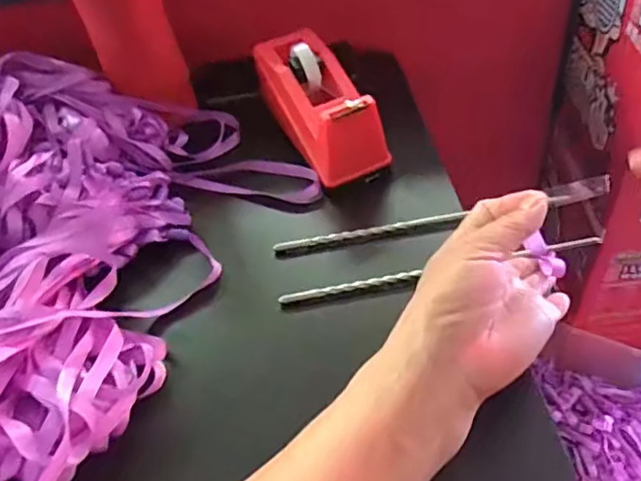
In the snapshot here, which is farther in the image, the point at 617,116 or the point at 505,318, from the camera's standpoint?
the point at 617,116

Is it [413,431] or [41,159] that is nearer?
[413,431]

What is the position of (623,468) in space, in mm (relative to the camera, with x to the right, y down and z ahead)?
(355, 268, 644)

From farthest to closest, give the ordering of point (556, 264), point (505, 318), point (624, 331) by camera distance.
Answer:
point (624, 331) > point (556, 264) > point (505, 318)

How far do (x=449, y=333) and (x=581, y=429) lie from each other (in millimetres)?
516

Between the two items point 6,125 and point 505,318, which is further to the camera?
point 6,125

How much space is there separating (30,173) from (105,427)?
222 mm

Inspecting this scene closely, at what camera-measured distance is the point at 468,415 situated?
272 millimetres

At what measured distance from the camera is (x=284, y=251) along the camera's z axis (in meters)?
0.421

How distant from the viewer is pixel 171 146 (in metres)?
0.530

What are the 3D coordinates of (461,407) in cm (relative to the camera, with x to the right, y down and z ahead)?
(6.8, 8.1, 27.0)

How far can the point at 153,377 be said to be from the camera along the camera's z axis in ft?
1.155

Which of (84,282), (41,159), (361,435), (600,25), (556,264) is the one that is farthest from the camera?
(600,25)

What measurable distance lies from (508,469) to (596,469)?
1.442ft

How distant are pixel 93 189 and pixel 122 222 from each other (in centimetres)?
3.6

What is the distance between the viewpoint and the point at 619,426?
0.685m

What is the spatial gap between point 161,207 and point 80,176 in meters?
0.064

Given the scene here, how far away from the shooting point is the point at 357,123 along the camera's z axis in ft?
1.434

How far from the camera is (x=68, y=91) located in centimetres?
52.3

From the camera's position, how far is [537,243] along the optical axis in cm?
38.4

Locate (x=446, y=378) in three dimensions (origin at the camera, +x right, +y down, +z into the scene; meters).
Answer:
(0.060, 0.066, 0.267)

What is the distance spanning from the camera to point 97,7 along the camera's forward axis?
47.9 centimetres

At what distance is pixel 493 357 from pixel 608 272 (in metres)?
0.462
